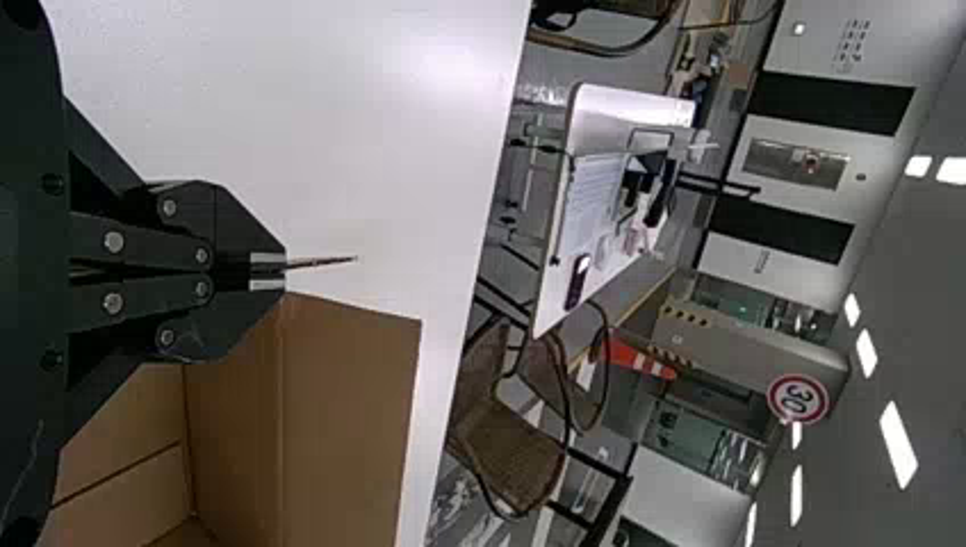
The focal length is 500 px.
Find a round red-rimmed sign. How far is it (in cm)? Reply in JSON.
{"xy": [796, 393], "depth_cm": 425.1}
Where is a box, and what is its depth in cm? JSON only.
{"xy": [240, 452], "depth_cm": 29.3}
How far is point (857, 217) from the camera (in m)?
8.369
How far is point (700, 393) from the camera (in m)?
10.300
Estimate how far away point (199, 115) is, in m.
0.291
